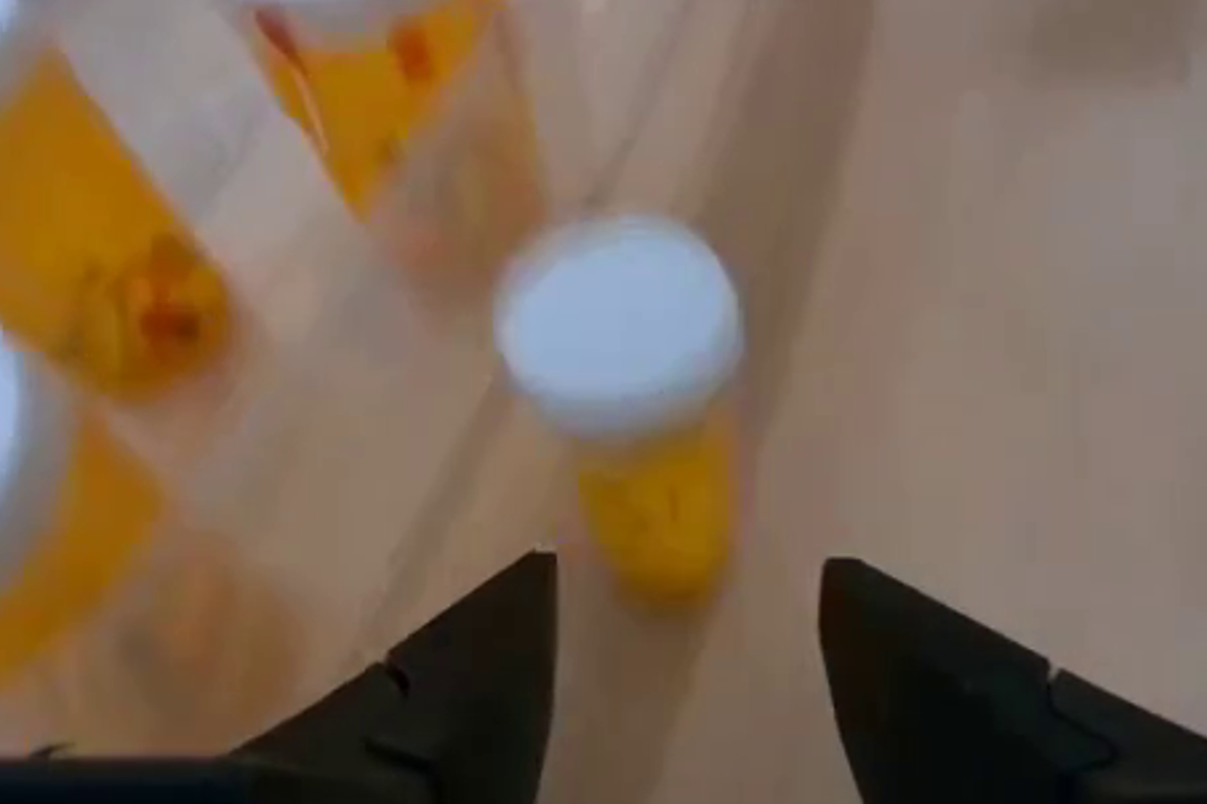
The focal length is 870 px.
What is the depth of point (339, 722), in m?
0.064
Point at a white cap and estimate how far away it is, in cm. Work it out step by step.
Position in the image: (616, 310)
Opposite edges: (504, 356), (737, 298)
Size in pixels = √((737 − 504)² + (356 − 298)²) = 240 px
True size ≈ 2.6 cm
Distance = focal length × true size / size in pixels = 870 × 2.6 / 240 = 9.4 cm
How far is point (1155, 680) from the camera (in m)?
0.124
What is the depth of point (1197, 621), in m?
0.128
